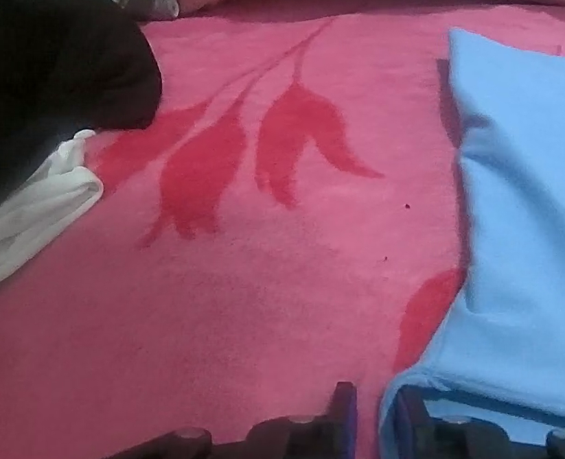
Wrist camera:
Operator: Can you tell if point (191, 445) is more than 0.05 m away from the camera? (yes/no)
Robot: yes
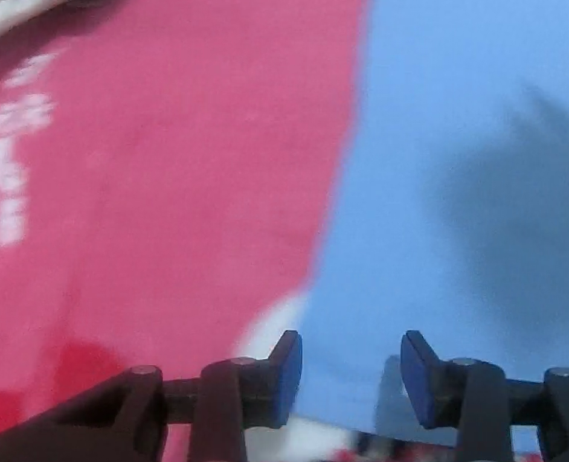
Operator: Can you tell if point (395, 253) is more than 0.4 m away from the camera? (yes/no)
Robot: no
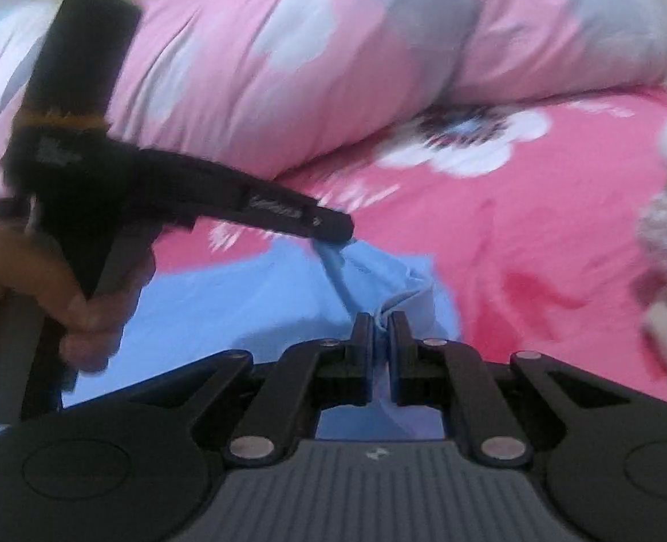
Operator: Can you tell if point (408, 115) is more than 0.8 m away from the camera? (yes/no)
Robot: no
